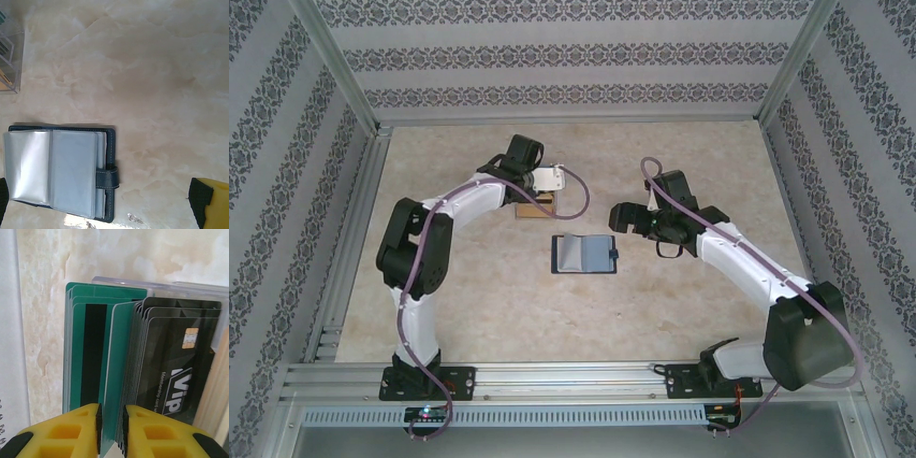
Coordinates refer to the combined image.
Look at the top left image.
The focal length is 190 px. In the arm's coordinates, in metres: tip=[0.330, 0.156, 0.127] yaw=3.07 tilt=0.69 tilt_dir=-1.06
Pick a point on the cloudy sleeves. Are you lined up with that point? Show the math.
Cloudy sleeves: at (26, 164)
Going straight down, the gripper lands at: (143, 161)
Gap right in the picture ≈ -0.148 m
Gap up in the picture ≈ -0.010 m
Picture right, in the arm's axes = (cos(yaw), sin(yaw)) = (cos(3.07), sin(3.07)) = (-0.997, 0.072)
Picture up, in the arm's axes = (-sin(yaw), cos(yaw)) = (-0.072, -0.997)
Move = gap right × picture right + gap up × picture up = -0.148 × (-0.997, 0.072) + (-0.010) × (-0.072, -0.997) = (0.148, -0.001) m
Target = tip + move = (0.330, 0.156) + (0.148, -0.001) = (0.478, 0.155) m
Length of the move = √(0.148² + (-0.001)²) = 0.148 m
Lined up (within 0.02 m)? 0.148 ≥ 0.02, so no
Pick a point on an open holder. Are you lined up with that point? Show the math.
Open holder: at (59, 174)
Going straight down, the gripper lands at: (143, 161)
Gap right in the picture ≈ -0.098 m
Gap up in the picture ≈ -0.019 m
Picture right, in the arm's axes = (cos(yaw), sin(yaw)) = (cos(3.07), sin(3.07)) = (-0.997, 0.072)
Picture up, in the arm's axes = (-sin(yaw), cos(yaw)) = (-0.072, -0.997)
Move = gap right × picture right + gap up × picture up = -0.098 × (-0.997, 0.072) + (-0.019) × (-0.072, -0.997) = (0.099, 0.012) m
Target = tip + move = (0.330, 0.156) + (0.099, 0.012) = (0.429, 0.168) m
Length of the move = √(0.099² + 0.012²) = 0.100 m
Lined up (within 0.02 m)? 0.100 ≥ 0.02, so no
